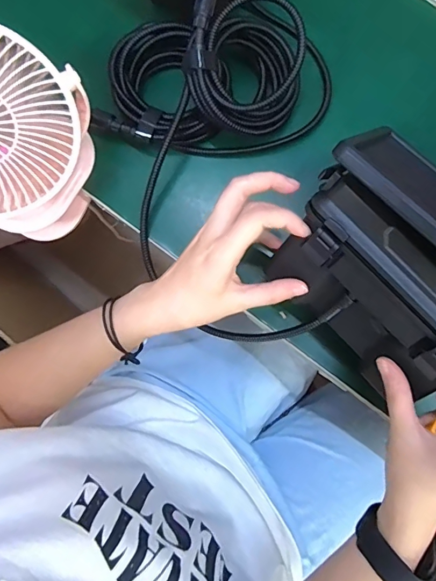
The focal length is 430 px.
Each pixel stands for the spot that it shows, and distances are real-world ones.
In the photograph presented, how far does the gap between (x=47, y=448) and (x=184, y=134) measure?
0.292 meters

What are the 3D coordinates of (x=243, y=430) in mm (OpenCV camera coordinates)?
(34, 172, 549)

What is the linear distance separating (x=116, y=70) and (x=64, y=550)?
15.32 inches

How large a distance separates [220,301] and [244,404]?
0.256 m

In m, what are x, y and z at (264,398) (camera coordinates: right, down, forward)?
(0.063, 0.137, 0.564)

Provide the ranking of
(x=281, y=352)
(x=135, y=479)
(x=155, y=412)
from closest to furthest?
(x=135, y=479)
(x=155, y=412)
(x=281, y=352)

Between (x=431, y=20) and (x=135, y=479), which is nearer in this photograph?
(x=135, y=479)

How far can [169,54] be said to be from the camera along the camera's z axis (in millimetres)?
426

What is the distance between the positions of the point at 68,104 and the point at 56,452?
27.0 cm

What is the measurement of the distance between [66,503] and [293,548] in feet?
1.022

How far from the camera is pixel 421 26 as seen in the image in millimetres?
459

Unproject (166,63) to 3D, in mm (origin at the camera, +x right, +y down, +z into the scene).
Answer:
(-52, -237, 431)

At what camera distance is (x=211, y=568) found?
36.3 cm

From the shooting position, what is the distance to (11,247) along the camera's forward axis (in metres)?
0.785

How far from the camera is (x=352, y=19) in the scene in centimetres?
47.3

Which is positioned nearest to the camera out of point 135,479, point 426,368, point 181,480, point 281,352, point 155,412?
point 426,368

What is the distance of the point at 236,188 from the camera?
1.051ft

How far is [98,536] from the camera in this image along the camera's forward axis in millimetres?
281

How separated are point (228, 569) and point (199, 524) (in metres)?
0.068

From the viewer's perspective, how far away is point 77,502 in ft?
0.978

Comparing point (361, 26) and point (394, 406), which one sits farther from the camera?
point (361, 26)

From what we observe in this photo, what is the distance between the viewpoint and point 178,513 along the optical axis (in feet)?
1.286
